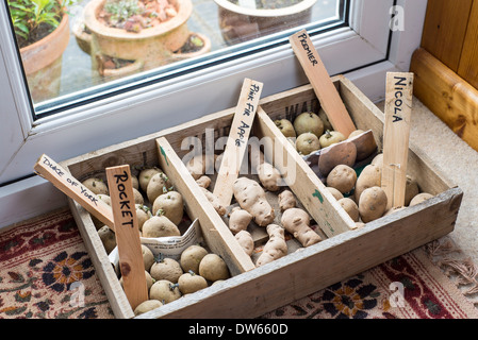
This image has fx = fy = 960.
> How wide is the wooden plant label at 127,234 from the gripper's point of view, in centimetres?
3
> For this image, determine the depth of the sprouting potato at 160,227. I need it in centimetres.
134
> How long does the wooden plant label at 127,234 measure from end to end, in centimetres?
18
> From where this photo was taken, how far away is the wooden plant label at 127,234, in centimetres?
125
